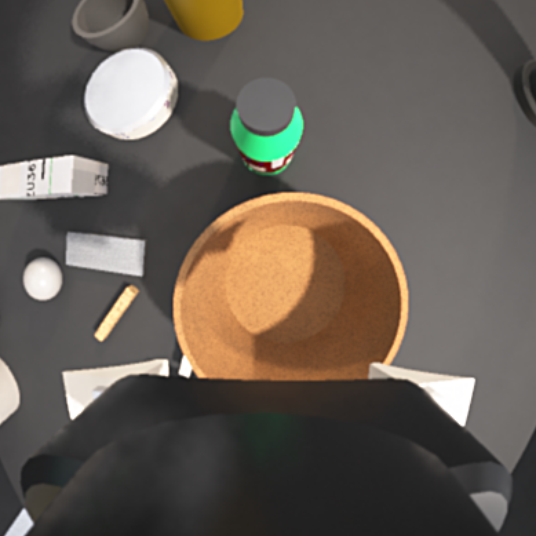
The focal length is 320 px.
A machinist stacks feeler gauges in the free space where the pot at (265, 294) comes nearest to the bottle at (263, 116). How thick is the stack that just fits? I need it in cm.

~2.3 cm

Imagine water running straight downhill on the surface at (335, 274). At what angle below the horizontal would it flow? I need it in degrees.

~0 deg

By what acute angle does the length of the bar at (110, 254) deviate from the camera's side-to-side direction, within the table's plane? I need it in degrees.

~9 deg

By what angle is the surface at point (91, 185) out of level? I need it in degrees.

~90 deg

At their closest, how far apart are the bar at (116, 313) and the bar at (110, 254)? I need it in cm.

~1.2 cm

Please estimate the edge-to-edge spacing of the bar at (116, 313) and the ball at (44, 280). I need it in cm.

~5.8 cm

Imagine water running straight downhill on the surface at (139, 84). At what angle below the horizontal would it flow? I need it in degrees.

~0 deg

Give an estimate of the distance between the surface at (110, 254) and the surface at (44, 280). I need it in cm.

~7.3 cm

